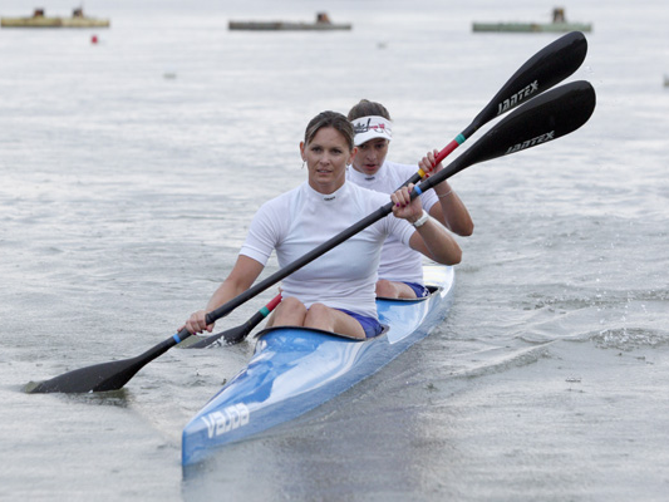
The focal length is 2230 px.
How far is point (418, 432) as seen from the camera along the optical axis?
36.8 feet

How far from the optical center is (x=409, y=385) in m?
12.9

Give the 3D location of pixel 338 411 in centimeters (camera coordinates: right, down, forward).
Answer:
(2, 85, 1181)

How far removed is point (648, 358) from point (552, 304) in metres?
3.26

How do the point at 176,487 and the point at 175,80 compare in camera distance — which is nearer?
the point at 176,487

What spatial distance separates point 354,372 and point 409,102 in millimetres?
41171

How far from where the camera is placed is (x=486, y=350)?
47.9 feet

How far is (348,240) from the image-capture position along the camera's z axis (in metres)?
12.2

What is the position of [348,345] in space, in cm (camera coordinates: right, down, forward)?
(8, 52, 1227)

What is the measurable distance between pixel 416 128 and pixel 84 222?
19.0 m

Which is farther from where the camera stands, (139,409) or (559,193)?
(559,193)

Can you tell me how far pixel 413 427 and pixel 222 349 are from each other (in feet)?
12.2

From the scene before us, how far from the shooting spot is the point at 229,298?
467 inches

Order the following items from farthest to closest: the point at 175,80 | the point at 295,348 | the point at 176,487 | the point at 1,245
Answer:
the point at 175,80 → the point at 1,245 → the point at 295,348 → the point at 176,487

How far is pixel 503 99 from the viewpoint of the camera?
14109 mm

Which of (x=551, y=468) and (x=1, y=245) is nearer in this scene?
(x=551, y=468)

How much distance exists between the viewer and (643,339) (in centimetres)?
1498

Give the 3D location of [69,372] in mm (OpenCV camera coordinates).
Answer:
(-1509, 690, 12708)

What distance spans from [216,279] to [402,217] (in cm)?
772

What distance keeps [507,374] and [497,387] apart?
1.86ft

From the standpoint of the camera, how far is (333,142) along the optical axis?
11.7 meters

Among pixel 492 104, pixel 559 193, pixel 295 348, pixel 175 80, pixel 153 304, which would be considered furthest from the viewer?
pixel 175 80

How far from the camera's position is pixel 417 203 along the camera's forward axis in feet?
38.1
